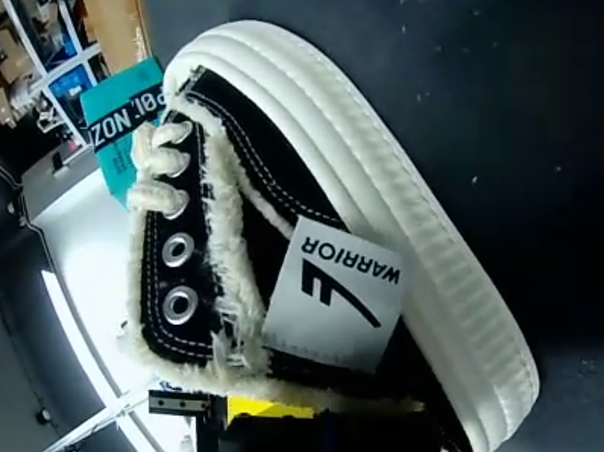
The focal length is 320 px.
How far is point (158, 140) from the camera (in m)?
0.115
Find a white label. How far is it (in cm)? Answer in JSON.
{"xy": [337, 301], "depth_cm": 8.6}
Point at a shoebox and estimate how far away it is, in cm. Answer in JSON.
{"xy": [125, 100], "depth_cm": 37.4}
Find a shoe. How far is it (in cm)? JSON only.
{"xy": [266, 138], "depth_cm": 10.4}
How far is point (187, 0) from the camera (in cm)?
18.2
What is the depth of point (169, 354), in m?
0.085
